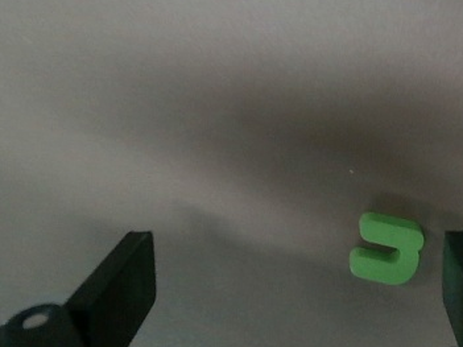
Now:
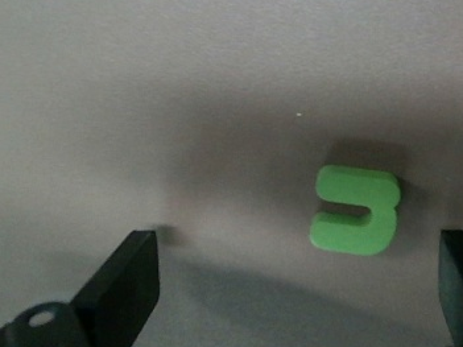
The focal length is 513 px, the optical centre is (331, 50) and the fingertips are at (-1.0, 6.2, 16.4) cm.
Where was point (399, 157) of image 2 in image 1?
[423, 210]
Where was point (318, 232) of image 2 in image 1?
[356, 264]
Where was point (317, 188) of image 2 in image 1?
[359, 229]
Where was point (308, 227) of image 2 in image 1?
[347, 257]
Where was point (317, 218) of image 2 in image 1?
[355, 251]
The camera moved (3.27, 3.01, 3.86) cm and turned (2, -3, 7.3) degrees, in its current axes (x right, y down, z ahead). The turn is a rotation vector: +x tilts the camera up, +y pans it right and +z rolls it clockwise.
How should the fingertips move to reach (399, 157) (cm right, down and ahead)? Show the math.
In image 1: (423, 210)
Lens distortion: small
Corrected for the turn = (423, 210) rotated by (-2, 3, -7.3) degrees = (473, 217)
Parallax in x = 473 - 399 = 74 px
Pixels from centre = 473 - 331 = 142 px
Depth = (focal length * move right - pixels from centre * move ahead) / parallax = (513 * 3.27 - 142 * 3.86) / 74 = (1677.51 - 548.12) / 74 = 1129.39 / 74 = 15.3 cm
Right of the camera = (x - centre x) * depth / focal length = (399 - 331) * 15.3 / 513 = 2.0 cm
Down from the camera = (y - centre y) * depth / focal length = (157 - 50) * 15.3 / 513 = 3.2 cm
Offset = (right, down, depth) - fingertips = (2.0, 3.2, 15.3) - (-1.0, 6.2, 16.4) = (3.0, -3.0, -1.1) cm
Between the fingers? no
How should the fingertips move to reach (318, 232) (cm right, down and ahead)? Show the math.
In image 1: (356, 264)
Lens distortion: small
Corrected for the turn = (356, 264) rotated by (-2, 3, -7.3) degrees = (412, 280)
Parallax in x = 412 - 318 = 94 px
Pixels from centre = 412 - 331 = 81 px
Depth = (focal length * move right - pixels from centre * move ahead) / parallax = (513 * 3.27 - 81 * 3.86) / 94 = (1677.51 - 312.66) / 94 = 1364.85 / 94 = 14.5 cm
Right of the camera = (x - centre x) * depth / focal length = (318 - 331) * 14.5 / 513 = -0.4 cm
Down from the camera = (y - centre y) * depth / focal length = (232 - 50) * 14.5 / 513 = 5.1 cm
Offset = (right, down, depth) - fingertips = (-0.4, 5.1, 14.5) - (-1.0, 6.2, 16.4) = (0.6, -1.1, -1.9) cm
Between the fingers? maybe
